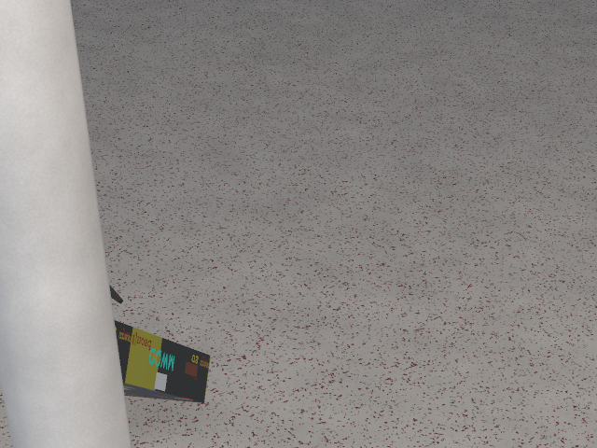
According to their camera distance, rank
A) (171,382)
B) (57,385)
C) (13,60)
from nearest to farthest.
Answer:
1. (13,60)
2. (57,385)
3. (171,382)

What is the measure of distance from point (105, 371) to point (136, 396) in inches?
18.67

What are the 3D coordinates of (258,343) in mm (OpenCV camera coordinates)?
(-36, 107, 994)

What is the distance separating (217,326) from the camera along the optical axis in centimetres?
101.6

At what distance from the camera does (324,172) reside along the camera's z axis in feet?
4.361

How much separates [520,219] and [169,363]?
1.832 feet

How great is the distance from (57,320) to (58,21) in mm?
110

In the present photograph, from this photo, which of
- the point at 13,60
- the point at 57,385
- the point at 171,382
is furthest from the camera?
the point at 171,382

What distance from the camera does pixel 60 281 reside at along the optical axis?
40.1 centimetres

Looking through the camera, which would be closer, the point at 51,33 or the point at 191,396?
the point at 51,33

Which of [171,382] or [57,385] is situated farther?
[171,382]

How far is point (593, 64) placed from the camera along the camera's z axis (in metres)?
1.733

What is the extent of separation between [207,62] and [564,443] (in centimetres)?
95.8

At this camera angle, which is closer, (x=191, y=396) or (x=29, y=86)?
(x=29, y=86)

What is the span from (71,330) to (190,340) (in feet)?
1.927

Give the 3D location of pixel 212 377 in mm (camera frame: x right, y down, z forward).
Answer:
(-74, 132, 943)

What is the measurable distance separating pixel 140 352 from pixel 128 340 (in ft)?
0.072

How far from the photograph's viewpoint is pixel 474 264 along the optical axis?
44.90 inches

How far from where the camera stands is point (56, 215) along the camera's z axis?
39.1 centimetres

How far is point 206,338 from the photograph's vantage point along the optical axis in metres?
0.997

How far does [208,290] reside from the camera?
3.515 ft

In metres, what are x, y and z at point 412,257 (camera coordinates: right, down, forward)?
(0.119, 0.035, 1.149)

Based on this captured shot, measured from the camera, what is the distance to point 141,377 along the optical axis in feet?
2.519
